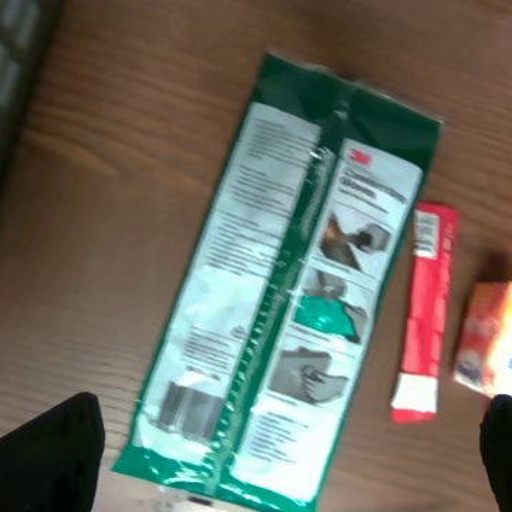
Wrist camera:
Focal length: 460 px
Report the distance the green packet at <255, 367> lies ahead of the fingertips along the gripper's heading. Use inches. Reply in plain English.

Counting only the direction the gripper points, the green packet at <255, 367> is ahead of the jaw tips by 6.7 in.

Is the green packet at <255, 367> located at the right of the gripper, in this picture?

No

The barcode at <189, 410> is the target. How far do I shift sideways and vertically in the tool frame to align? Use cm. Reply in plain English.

The alignment correction needed for the barcode at <189, 410> in the gripper's own frame is 6.4 cm left and 14.8 cm down.

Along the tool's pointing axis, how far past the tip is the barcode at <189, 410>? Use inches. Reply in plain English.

Along the tool axis, the barcode at <189, 410> sits beyond the tool tip by 6.0 in.

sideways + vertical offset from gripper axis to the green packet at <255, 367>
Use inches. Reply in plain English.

In the gripper's frame, pointing the fingers straight at the green packet at <255, 367> calls for a shift of 0.9 in left and 5.0 in down.

